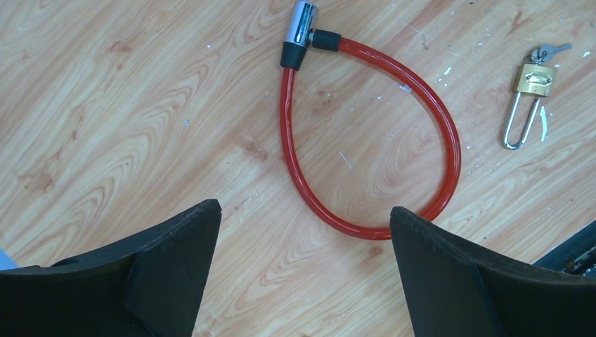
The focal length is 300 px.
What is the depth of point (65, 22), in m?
0.325
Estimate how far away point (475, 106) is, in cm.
29.8
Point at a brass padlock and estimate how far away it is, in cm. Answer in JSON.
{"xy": [537, 75], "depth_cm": 27.9}
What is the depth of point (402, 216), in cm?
12.8
